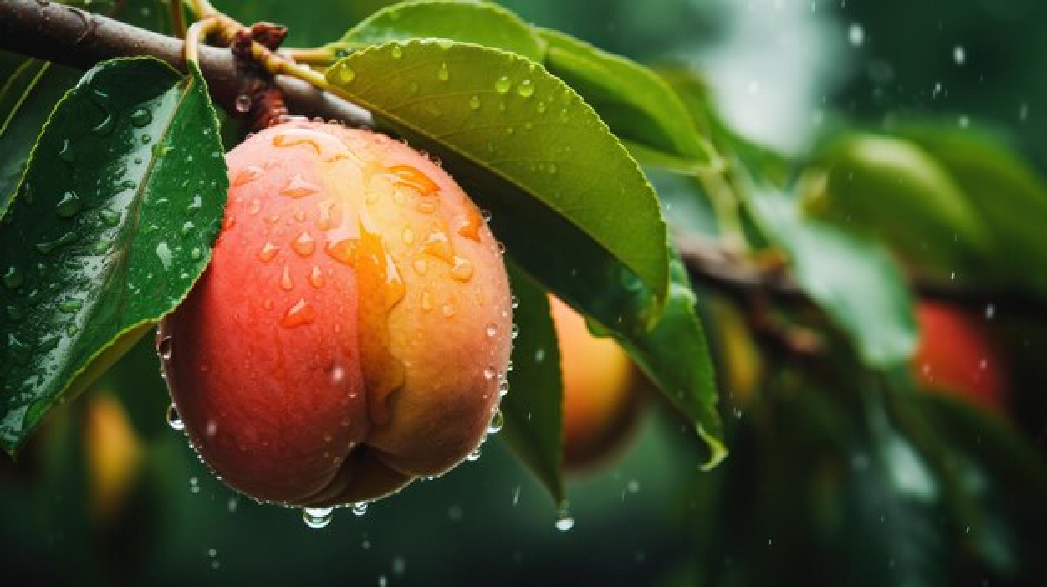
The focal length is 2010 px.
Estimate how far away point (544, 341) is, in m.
0.43
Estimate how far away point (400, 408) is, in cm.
35.9
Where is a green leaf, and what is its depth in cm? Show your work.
Pixel: (526, 168)
Endpoints: (388, 44), (666, 291)
Span in pixels = √((666 − 388)² + (291 − 44)²) = 372 px
True span ≈ 7.1 cm
Distance from the camera = focal length × true span ÷ span in pixels = 2010 × 7.1 ÷ 372 = 38.4 cm
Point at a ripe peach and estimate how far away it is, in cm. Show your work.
Pixel: (338, 320)
Endpoints: (301, 504), (375, 136)
Span in pixels = √((375 − 301)² + (504 − 136)²) = 375 px
True span ≈ 6.7 cm
Distance from the camera = focal length × true span ÷ span in pixels = 2010 × 6.7 ÷ 375 = 35.9 cm
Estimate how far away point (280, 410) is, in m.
0.35
